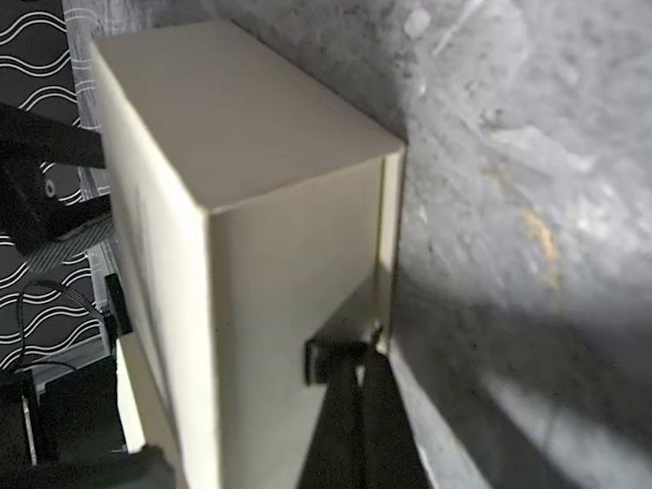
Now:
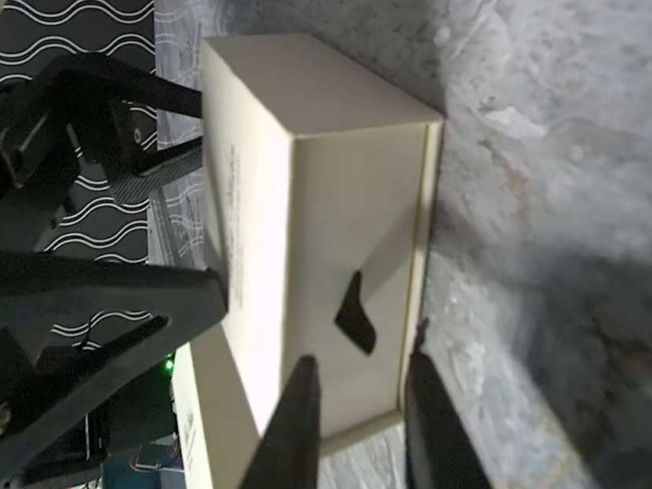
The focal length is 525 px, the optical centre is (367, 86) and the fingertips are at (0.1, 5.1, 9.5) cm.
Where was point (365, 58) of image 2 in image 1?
[309, 51]
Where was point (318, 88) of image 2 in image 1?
[241, 112]
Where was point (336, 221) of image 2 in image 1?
[277, 292]
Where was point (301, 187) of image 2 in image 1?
[223, 269]
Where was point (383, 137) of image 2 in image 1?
[323, 185]
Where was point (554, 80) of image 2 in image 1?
[604, 94]
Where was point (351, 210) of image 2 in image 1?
[296, 274]
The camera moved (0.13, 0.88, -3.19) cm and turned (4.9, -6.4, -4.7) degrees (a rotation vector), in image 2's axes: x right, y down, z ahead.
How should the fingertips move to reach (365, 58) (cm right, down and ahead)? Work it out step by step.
Same point in image 1: (309, 51)
Lens distortion: small
Corrected for the turn = (309, 51) rotated by (-4.9, 6.4, 4.7) degrees = (369, 94)
Parallax in y = 94 - 58 = 36 px
Pixels from centre = 94 - 86 = 8 px
Depth = (focal length · move down - pixels from centre · move ahead) / parallax = (525 · 0.88 - 8 · (-3.19)) / 36 = (462 - (-25.52)) / 36 = 487.52 / 36 = 13.5 cm
Right of the camera = (x - centre x) · depth / focal length = (365 - 367) · 13.5 / 525 = -0.1 cm
Down from the camera = (y - centre y) · depth / focal length = (58 - 86) · 13.5 / 525 = -0.7 cm
Offset = (right, down, depth) - fingertips = (-0.1, -0.7, 13.5) - (0.1, 5.1, 9.5) = (-0.2, -5.8, 4.0) cm
Would the fingertips close on that exact spot? no
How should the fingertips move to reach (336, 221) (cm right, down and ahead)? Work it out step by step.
Same point in image 1: (277, 292)
Lens distortion: small
Corrected for the turn = (277, 292) rotated by (-4.9, 6.4, 4.7) degrees = (315, 336)
Parallax in y = 336 - 221 = 115 px
Pixels from centre = 336 - 86 = 250 px
Depth = (focal length · move down - pixels from centre · move ahead) / parallax = (525 · 0.88 - 250 · (-3.19)) / 115 = (462 - (-797.5)) / 115 = 1259.5 / 115 = 11.0 cm
Right of the camera ≈ -0.6 cm
Down from the camera ≈ 2.6 cm
Offset = (right, down, depth) - fingertips = (-0.6, 2.6, 11.0) - (0.1, 5.1, 9.5) = (-0.7, -2.5, 1.5) cm
Would the fingertips close on that exact spot? no
